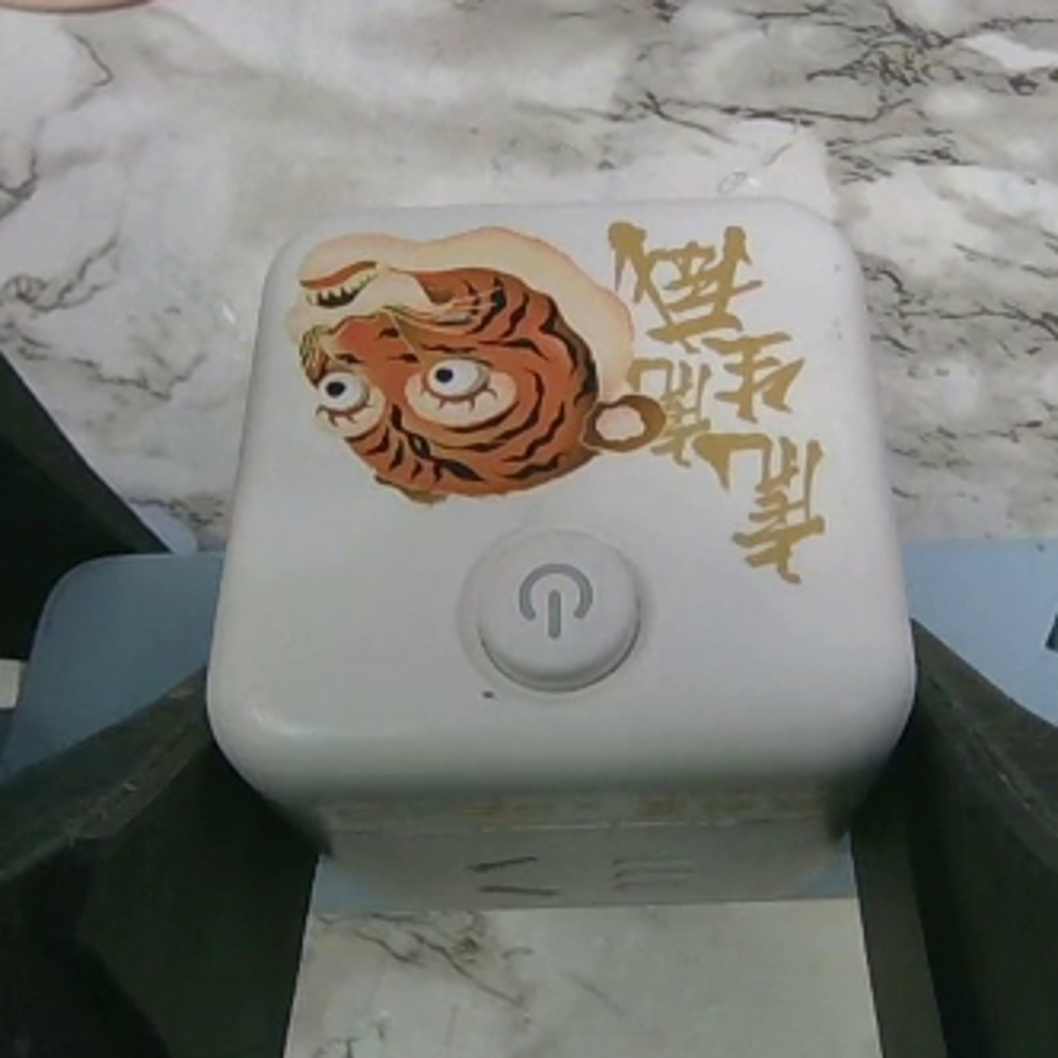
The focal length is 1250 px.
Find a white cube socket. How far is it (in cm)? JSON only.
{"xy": [556, 501], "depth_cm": 10.3}
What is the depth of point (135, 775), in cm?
9.5
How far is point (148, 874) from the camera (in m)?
0.09
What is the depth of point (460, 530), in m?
0.10
